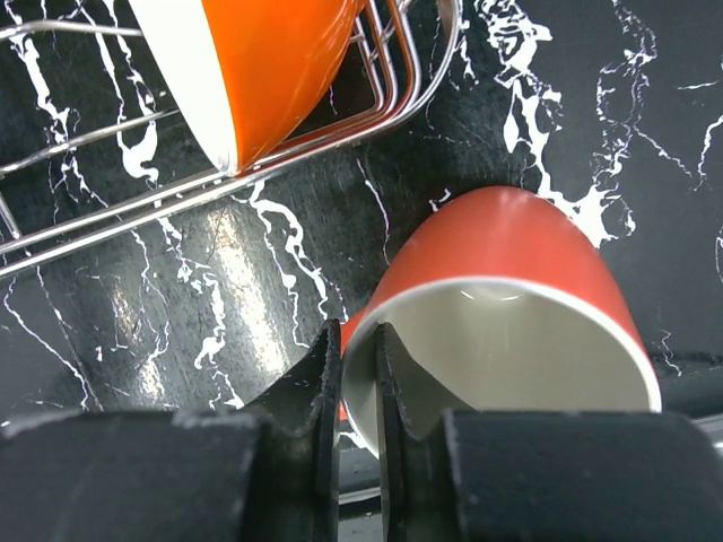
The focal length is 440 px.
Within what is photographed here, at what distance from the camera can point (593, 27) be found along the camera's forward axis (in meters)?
0.187

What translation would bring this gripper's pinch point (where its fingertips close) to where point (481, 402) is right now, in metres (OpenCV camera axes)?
(0.046, 0.029, 0.018)

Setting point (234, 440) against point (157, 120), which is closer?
point (234, 440)

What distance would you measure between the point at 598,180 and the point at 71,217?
256 millimetres

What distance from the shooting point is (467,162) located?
203 millimetres

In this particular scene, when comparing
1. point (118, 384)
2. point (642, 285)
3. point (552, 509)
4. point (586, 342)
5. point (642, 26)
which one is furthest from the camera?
point (118, 384)

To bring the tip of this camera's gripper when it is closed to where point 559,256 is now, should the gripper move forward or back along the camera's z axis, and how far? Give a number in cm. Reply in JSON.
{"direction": "back", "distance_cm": 2.2}

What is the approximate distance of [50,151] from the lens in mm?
212

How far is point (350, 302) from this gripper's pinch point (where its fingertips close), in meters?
0.075

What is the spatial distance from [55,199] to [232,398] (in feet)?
0.442

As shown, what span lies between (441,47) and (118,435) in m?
0.201

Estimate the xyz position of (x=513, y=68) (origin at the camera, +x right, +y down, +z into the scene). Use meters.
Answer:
(0.065, -0.091, 0.192)

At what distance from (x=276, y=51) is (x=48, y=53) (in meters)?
0.174

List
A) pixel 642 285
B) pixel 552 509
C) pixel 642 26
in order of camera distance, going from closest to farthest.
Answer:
pixel 552 509
pixel 642 26
pixel 642 285

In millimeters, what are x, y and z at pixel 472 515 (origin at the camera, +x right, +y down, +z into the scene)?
(8, 17, 31)

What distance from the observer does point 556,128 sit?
0.198m

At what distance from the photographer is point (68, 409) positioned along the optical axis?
9.78 inches

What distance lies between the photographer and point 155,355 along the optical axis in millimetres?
237

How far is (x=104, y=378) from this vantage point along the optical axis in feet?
0.794

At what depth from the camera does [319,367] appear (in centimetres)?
10.2

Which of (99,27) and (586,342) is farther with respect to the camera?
(99,27)

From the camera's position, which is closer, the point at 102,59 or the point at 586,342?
the point at 586,342

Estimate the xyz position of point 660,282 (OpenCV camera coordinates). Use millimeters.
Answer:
(143, 3, 213)

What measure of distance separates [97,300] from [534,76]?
0.241 m

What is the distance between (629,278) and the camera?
0.213 m

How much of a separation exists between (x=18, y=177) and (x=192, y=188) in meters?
0.088

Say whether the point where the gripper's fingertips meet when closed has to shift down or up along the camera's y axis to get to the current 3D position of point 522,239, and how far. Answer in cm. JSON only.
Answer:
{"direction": "up", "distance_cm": 3.0}
